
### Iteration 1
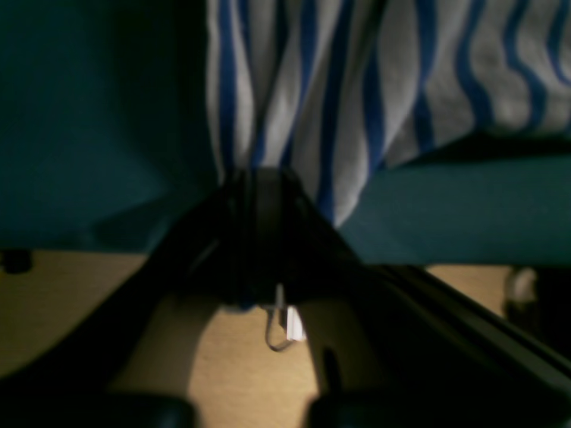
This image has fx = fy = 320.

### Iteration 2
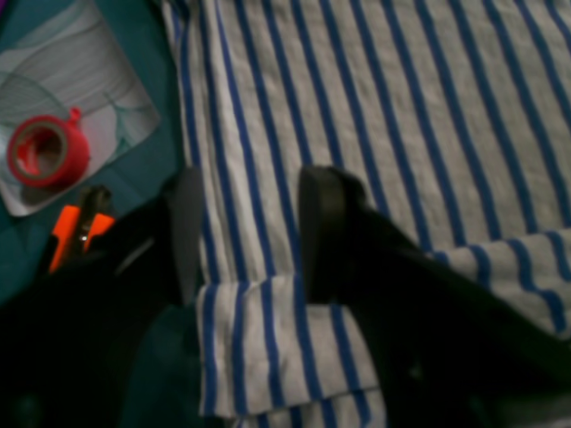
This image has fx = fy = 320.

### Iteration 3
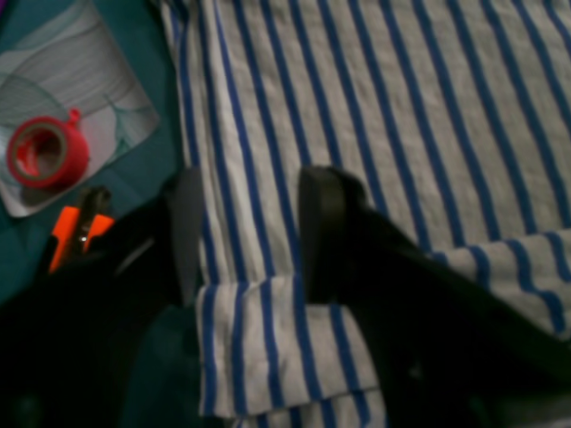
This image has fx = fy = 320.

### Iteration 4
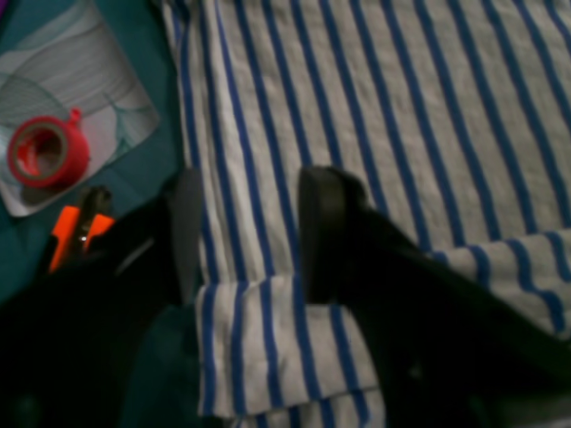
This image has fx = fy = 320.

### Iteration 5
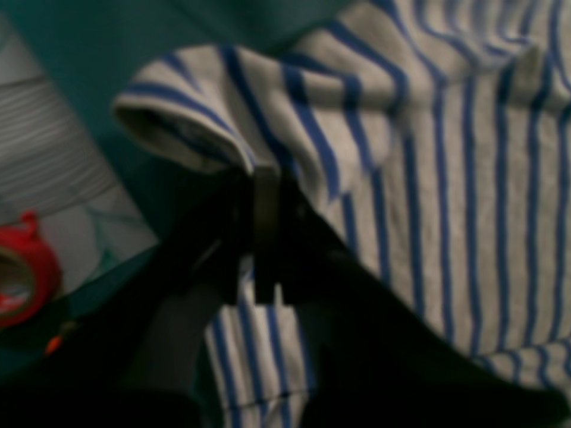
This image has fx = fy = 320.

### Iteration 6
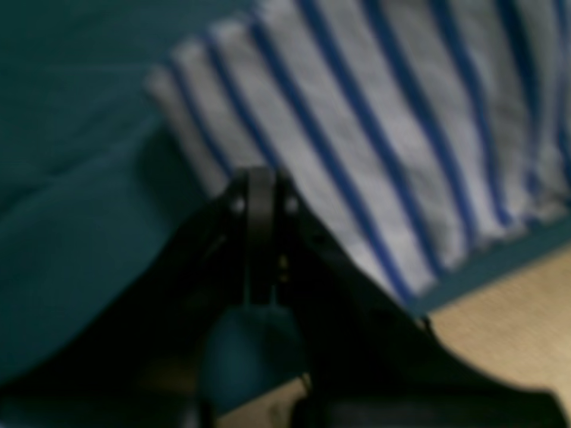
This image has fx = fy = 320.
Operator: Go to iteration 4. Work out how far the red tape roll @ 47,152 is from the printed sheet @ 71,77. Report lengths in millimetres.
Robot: 56
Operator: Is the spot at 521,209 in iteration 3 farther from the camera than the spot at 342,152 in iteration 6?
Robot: Yes
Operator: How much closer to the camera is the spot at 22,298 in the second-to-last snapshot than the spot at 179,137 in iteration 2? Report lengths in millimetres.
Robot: 47
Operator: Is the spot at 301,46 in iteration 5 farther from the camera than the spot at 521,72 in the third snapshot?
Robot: No
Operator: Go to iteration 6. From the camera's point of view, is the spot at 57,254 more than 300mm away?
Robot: No
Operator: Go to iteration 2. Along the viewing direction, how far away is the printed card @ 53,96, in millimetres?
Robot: 215
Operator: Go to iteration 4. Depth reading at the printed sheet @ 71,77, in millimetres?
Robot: 217
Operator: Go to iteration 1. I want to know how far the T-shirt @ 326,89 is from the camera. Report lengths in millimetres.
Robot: 127
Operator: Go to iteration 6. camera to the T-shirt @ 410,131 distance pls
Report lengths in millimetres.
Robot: 145
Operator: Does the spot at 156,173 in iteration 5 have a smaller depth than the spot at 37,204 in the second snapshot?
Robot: Yes
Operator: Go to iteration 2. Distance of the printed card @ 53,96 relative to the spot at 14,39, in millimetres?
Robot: 60
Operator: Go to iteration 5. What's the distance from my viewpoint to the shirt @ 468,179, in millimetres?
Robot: 166
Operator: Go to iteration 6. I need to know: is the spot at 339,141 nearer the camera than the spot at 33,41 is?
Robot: Yes
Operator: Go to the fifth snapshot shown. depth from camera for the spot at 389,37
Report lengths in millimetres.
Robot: 144
